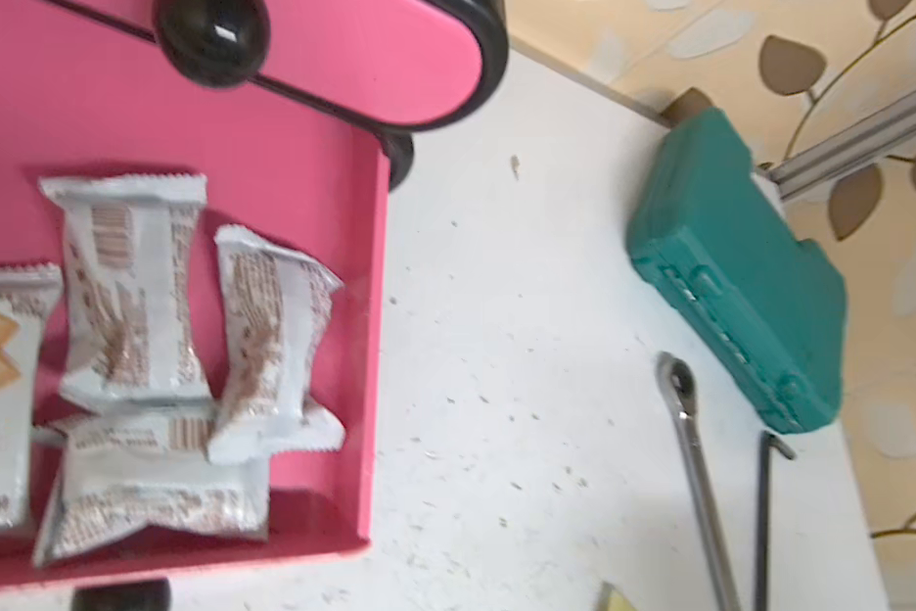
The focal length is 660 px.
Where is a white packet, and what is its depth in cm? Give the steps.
Location: (128, 215)
Opposite edges: (123, 176), (131, 402)
Apparent span = √((131 − 123)² + (402 − 176)²) = 226 px
Physical span ≈ 7.4 cm
Distance = focal length × physical span / apparent span = 660 × 7.4 / 226 = 21.6 cm
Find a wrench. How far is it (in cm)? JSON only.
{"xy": [676, 379], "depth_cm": 52.6}
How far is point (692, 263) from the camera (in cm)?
51.3
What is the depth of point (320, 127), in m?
0.275
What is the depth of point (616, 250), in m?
0.533
